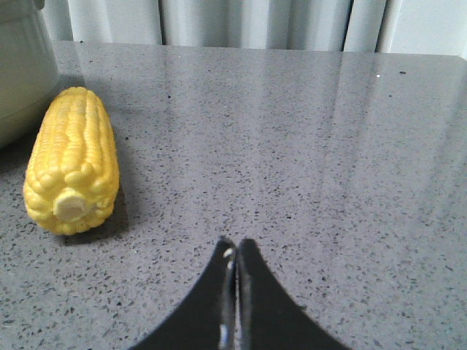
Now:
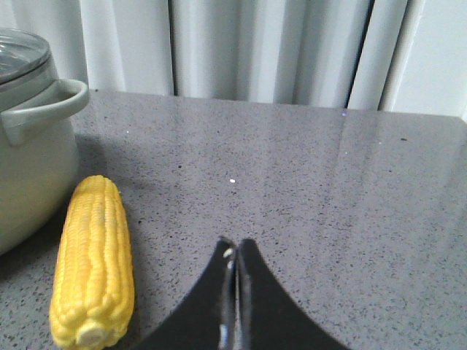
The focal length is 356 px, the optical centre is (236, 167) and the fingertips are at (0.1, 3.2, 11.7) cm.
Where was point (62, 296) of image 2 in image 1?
[36, 165]
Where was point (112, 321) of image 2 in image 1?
[93, 193]
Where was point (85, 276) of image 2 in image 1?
[61, 146]
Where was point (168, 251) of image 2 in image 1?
[157, 159]
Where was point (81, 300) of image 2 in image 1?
[57, 166]
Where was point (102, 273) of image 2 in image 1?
[81, 145]
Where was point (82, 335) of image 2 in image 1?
[60, 203]
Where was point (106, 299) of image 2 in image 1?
[85, 167]
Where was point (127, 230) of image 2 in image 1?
[111, 128]
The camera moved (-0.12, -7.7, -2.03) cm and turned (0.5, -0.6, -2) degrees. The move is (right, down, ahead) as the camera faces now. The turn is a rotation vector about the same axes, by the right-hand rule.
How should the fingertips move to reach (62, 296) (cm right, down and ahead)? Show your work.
Same point in image 1: (36, 165)
Lens distortion: small
With the camera's turn undone = (36, 165) rotated by (-0.5, 0.6, 2) degrees = (41, 161)
Shift in y = 161 - 296 = -135 px
Pixels from centre = 161 - 167 = -6 px
Depth = (focal length * move down - pixels from centre * move ahead) / shift = (356 * (-7.7) - (-6) * (-2.03)) / (-135) = (-2741.2 - 12.18) / (-135) = -2753.38 / (-135) = 20.4 cm
Right of the camera ≈ -9.8 cm
Down from the camera ≈ 7.3 cm
Offset = (right, down, depth) - fingertips = (-9.8, 7.3, 20.4) - (0.1, 3.2, 11.7) = (-9.9, 4.1, 8.7) cm
Is that point where the fingertips would close? no
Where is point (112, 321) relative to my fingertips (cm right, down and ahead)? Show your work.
Same point in image 1: (93, 193)
Lens distortion: small
With the camera's turn undone = (93, 193) rotated by (-0.5, 0.6, 2) degrees = (96, 191)
Shift in y = 191 - 321 = -130 px
Pixels from centre = 191 - 167 = 24 px
Depth = (focal length * move down - pixels from centre * move ahead) / shift = (356 * (-7.7) - 24 * (-2.03)) / (-130) = (-2741.2 - (-48.72)) / (-130) = -2692.48 / (-130) = 20.7 cm
Right of the camera ≈ -7.1 cm
Down from the camera ≈ 8.8 cm
Offset = (right, down, depth) - fingertips = (-7.1, 8.8, 20.7) - (0.1, 3.2, 11.7) = (-7.2, 5.6, 9.0) cm
Is that point where the fingertips would close? no
